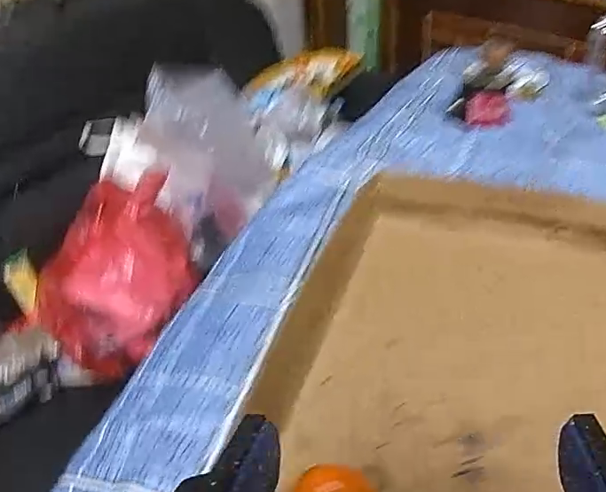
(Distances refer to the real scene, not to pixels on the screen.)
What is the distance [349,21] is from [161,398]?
5.031 ft

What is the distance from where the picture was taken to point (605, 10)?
0.93 meters

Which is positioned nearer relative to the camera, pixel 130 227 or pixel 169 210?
pixel 130 227

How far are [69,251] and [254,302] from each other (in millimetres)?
423

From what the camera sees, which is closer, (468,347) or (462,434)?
(462,434)

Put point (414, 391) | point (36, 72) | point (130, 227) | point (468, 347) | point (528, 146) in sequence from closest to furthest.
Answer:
point (414, 391), point (468, 347), point (528, 146), point (130, 227), point (36, 72)

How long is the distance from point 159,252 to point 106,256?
7.8cm

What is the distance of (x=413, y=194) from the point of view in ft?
1.25

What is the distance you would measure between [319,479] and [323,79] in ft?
3.82

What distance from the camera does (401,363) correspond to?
0.28m

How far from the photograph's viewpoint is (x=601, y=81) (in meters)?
0.54

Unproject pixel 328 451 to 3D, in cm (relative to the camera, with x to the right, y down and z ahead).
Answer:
(0.9, 9.2, 23.4)

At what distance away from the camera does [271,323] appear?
0.30m

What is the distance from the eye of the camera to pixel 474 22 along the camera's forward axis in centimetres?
116.7

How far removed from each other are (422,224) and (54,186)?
788 mm

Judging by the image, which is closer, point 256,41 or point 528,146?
point 528,146

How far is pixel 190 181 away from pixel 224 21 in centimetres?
64.0

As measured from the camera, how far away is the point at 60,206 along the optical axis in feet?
3.08

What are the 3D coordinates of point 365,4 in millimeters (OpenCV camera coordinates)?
(159, -717, 1505)

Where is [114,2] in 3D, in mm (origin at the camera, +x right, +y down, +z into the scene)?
(-430, -523, 1057)

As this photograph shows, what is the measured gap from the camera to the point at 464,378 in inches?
10.33

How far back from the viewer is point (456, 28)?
1.21m

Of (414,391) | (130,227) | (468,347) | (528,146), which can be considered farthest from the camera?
(130,227)
